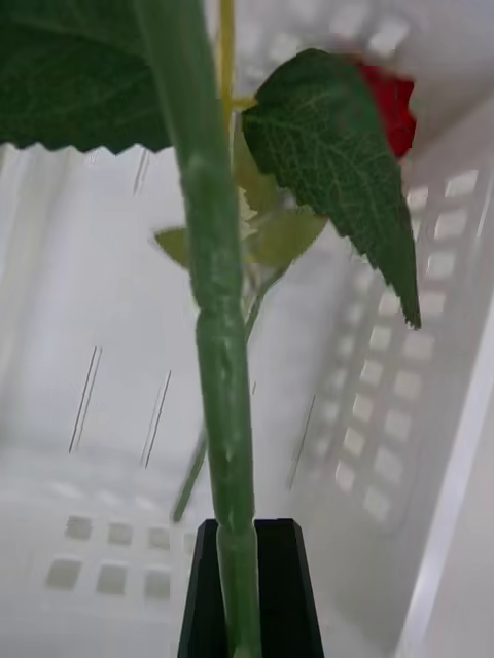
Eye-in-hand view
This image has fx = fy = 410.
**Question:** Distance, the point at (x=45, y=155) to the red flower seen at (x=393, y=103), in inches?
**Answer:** 8

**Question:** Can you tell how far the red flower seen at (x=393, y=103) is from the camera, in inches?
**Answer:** 9

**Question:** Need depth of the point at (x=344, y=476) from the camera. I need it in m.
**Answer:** 0.28

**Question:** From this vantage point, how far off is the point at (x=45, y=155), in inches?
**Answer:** 9

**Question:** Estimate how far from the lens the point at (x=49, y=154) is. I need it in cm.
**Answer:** 24

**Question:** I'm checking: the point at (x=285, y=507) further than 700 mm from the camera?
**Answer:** No

